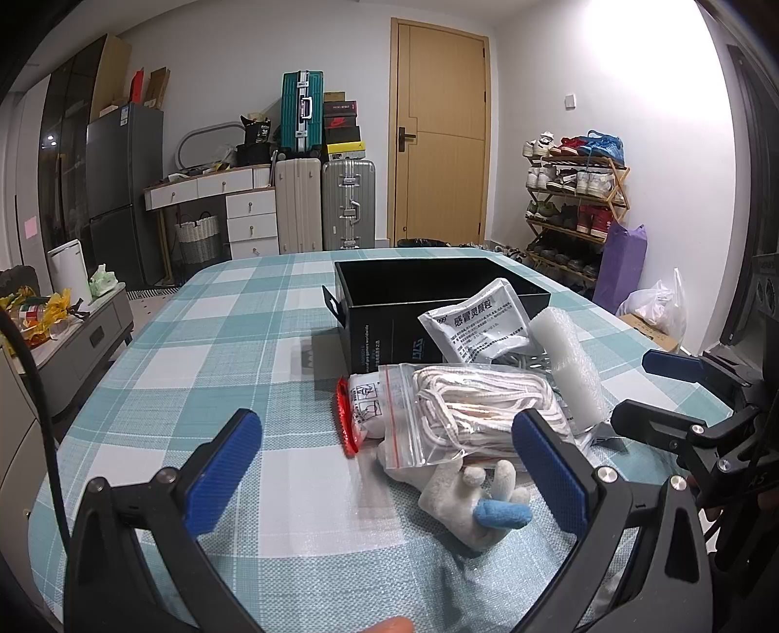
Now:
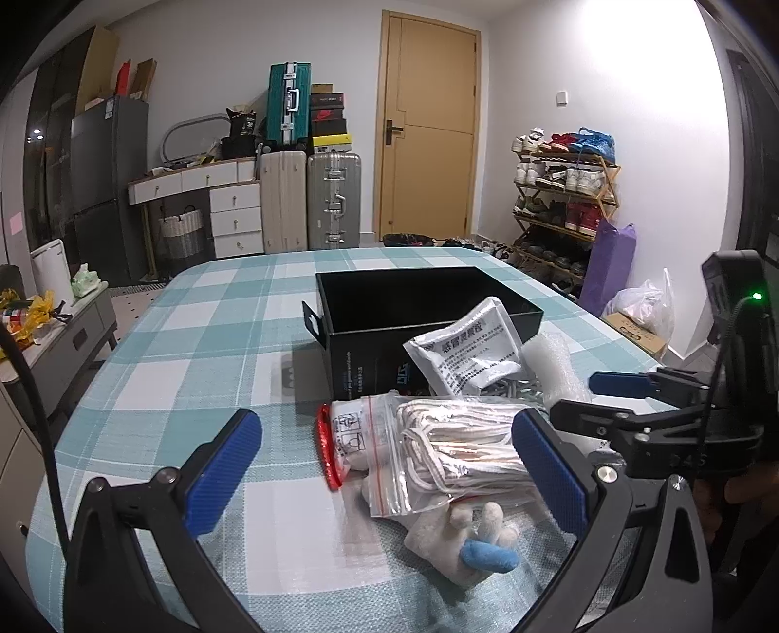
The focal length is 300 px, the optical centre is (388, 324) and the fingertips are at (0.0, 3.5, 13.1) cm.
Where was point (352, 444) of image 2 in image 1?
[369, 410]
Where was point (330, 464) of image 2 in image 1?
[347, 432]
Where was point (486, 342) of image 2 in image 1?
[496, 318]
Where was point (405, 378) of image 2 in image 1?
[420, 353]
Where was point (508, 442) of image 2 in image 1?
[519, 408]
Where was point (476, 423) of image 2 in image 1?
[487, 388]
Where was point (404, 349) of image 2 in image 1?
[419, 322]
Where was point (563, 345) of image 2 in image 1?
[568, 321]
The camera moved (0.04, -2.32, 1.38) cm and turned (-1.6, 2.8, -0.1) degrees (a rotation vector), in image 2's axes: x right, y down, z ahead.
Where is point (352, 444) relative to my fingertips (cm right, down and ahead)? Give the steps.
Match in image 1: (369, 410)
Lens distortion: too large to triangulate
Depth by eye ≈ 16.9 cm
Right of the camera ≈ -2.2 cm
Down from the camera ≈ 7.2 cm
Offset = (right, down, depth) - fingertips = (-2.2, 7.2, 16.9) - (0.0, 3.5, 13.1) = (-2.2, 3.7, 3.8) cm
Between the fingers? no
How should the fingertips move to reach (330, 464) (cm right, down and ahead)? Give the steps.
Match in image 1: (347, 432)
Lens distortion: too large to triangulate
Depth by eye ≈ 17.1 cm
Right of the camera ≈ -3.6 cm
Down from the camera ≈ 8.8 cm
Offset = (right, down, depth) - fingertips = (-3.6, 8.8, 17.1) - (0.0, 3.5, 13.1) = (-3.6, 5.3, 4.0) cm
Between the fingers? no
